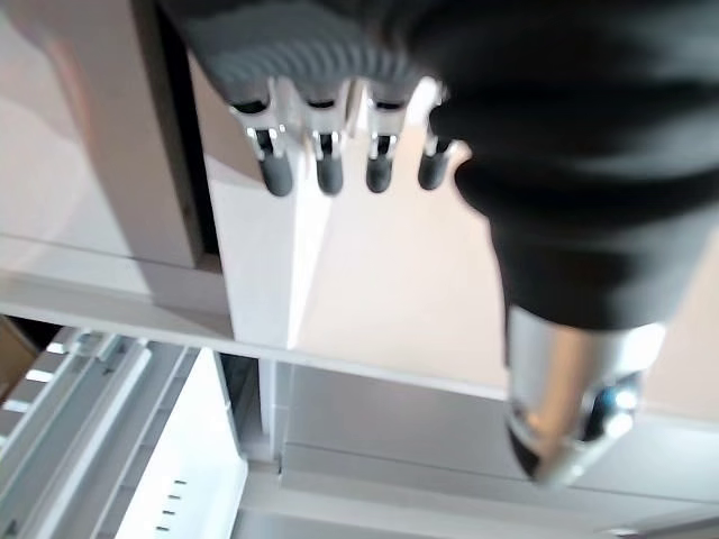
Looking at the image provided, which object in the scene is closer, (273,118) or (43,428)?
(273,118)

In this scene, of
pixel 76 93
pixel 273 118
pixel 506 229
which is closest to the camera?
pixel 506 229

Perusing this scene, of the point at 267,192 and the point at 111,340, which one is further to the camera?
the point at 111,340

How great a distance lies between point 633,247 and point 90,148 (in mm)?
226

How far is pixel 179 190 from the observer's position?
192 mm

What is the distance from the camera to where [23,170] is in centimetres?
18.8

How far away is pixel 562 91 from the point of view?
47mm

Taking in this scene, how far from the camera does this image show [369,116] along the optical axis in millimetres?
125

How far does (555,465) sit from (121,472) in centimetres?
32.3

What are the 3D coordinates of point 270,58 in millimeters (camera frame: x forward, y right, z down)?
(73, -20, -48)

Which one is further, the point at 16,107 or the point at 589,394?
the point at 16,107

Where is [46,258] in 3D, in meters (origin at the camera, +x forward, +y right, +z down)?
(0.233, -0.213, -0.020)

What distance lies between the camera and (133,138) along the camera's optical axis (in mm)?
170

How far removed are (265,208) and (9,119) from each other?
135 mm

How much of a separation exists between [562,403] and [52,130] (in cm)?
24.0

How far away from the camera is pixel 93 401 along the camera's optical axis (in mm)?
311

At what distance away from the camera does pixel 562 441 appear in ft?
0.259

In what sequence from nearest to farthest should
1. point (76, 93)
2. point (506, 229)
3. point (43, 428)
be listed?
point (506, 229), point (76, 93), point (43, 428)

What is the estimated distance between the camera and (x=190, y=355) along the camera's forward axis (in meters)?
0.362

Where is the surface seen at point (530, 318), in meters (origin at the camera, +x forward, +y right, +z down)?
(0.068, 0.032, 0.006)

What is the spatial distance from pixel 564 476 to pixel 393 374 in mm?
159

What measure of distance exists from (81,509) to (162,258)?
200 millimetres

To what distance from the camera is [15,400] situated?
0.313 metres
